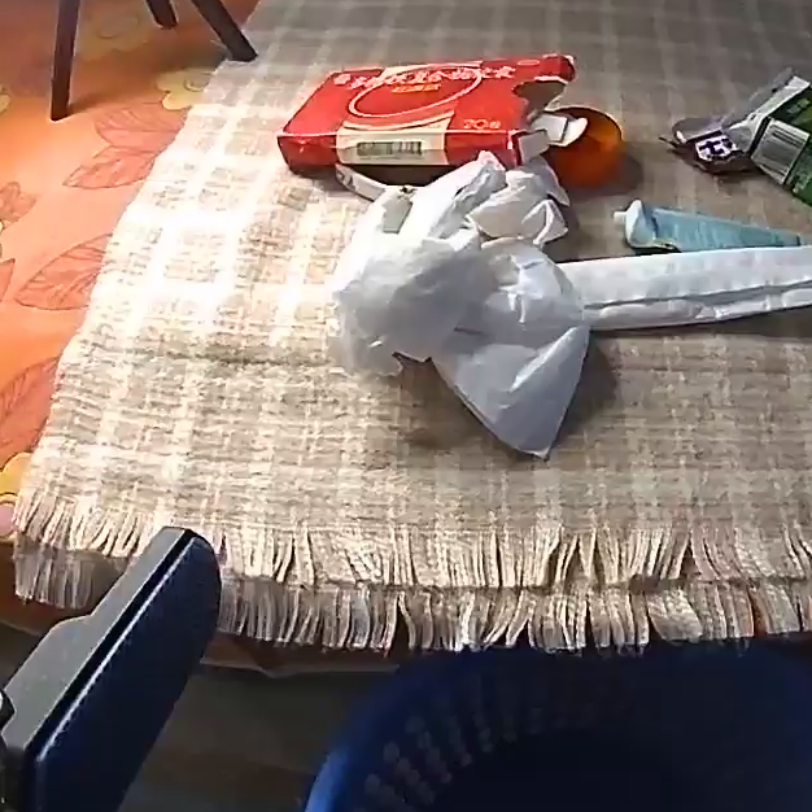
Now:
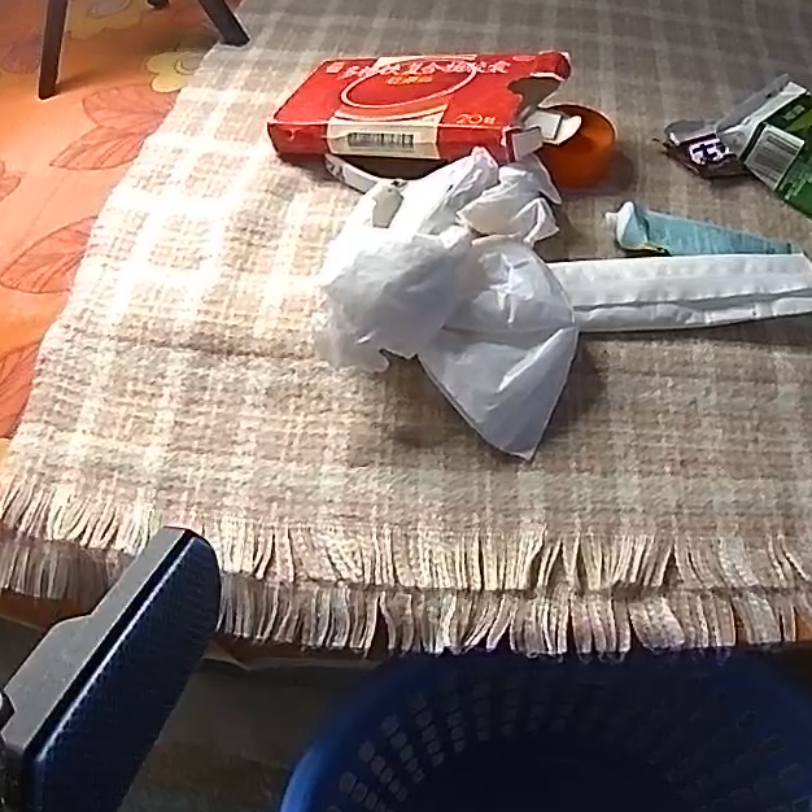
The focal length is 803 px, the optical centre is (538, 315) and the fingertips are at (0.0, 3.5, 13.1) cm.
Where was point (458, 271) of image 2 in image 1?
[468, 274]
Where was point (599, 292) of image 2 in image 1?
[609, 290]
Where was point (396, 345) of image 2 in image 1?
[409, 349]
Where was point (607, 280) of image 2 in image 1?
[617, 278]
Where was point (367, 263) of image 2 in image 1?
[378, 269]
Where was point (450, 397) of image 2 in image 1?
[464, 398]
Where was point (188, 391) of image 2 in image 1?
[206, 400]
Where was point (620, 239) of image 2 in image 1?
[629, 237]
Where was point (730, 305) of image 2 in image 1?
[740, 298]
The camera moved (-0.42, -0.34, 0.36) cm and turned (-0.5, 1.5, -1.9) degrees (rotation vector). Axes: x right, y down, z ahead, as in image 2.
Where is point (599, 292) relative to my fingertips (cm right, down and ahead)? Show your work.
In image 1: (609, 290)
Lens distortion: small
With the camera's turn undone = (609, 290) rotated by (0.5, -1.5, 1.9) degrees = (589, 285)
Disparity in x = 589 − 599 = -10 px
Pixels from centre = 589 − 538 = 51 px
Depth = (focal length × move right − pixels from centre × move ahead) / disparity = (803 × (-0.42) − 51 × 0.36) / (-10) = (-337.26 − 18.36) / (-10) = -355.62 / (-10) = 35.6 cm
Right of the camera = (x − centre x) × depth / focal length = (599 − 538) × 35.6 / 803 = 2.7 cm
Down from the camera = (y − centre y) × depth / focal length = (292 − 315) × 35.6 / 803 = -1.0 cm
Offset = (right, down, depth) − fingertips = (2.7, -1.0, 35.6) − (0.0, 3.5, 13.1) = (2.7, -4.5, 22.5) cm
Is that point where the fingertips would close? no
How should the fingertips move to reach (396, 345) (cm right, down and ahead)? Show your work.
In image 1: (409, 349)
Lens distortion: too large to triangulate
Depth by eye ≈ 31.0 cm
Right of the camera = (x − centre x) × depth / focal length = (396 − 538) × 31.0 / 803 = -5.5 cm
Down from the camera = (y − centre y) × depth / focal length = (345 − 315) × 31.0 / 803 = 1.2 cm
Offset = (right, down, depth) − fingertips = (-5.5, 1.2, 31.0) − (0.0, 3.5, 13.1) = (-5.5, -2.3, 17.9) cm
Is that point where the fingertips would close? no
